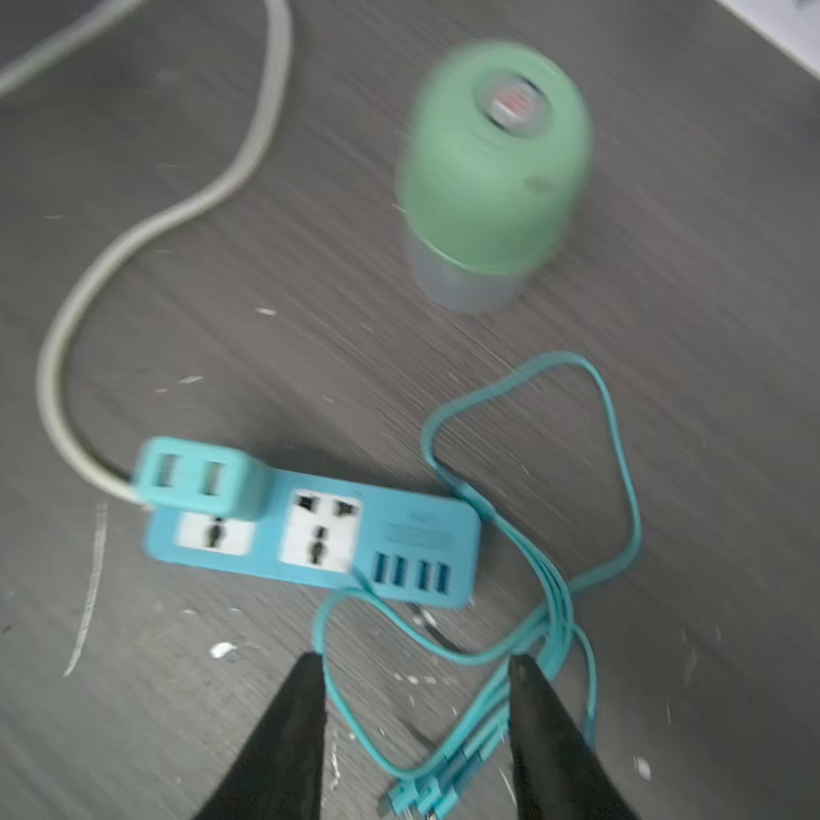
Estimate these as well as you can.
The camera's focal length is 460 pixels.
**Compared with the spot now at the image centre, does the blue power strip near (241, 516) slip out of the picture earlier or later when the camera turns left?**
Later.

**Would it be a mistake to describe the green-lidded jar as being to the left of the blue power strip in this photo?**
Yes.

